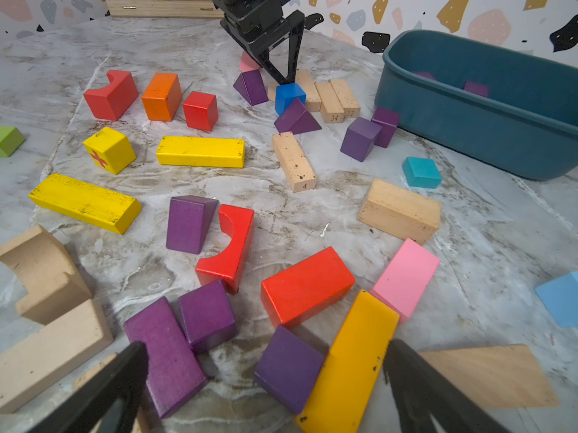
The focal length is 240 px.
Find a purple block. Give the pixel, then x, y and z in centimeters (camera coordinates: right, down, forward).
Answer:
(288, 369), at (-0.1, 7.7, 13.2)

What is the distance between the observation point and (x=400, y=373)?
0.297 ft

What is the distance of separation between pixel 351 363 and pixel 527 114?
0.28 m

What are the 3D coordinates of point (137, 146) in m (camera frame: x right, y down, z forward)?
(-0.174, -0.075, 0.262)

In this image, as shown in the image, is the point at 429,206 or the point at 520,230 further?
the point at 520,230

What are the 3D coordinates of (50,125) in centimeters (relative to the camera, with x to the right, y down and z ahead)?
(-28.7, -10.3, 26.6)

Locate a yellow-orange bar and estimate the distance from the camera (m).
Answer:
[349, 360], 0.153 m

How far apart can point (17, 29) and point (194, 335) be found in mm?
688

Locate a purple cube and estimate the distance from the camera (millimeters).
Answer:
(206,314), 143 millimeters

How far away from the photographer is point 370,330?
16.5 cm

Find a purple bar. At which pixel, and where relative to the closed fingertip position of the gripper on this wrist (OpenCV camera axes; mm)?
[165, 355], offset (-67, 28, 45)

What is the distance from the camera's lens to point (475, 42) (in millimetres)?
360

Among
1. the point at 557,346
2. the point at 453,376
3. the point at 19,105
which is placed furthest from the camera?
the point at 19,105

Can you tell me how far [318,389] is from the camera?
0.464ft

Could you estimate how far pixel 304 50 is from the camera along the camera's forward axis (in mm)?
456

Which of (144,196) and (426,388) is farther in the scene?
(144,196)

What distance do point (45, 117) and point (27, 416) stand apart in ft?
1.00

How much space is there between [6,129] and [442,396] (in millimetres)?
403

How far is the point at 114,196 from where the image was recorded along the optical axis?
0.20m

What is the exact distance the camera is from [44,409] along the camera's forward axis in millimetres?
131

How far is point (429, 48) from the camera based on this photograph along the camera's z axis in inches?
15.06
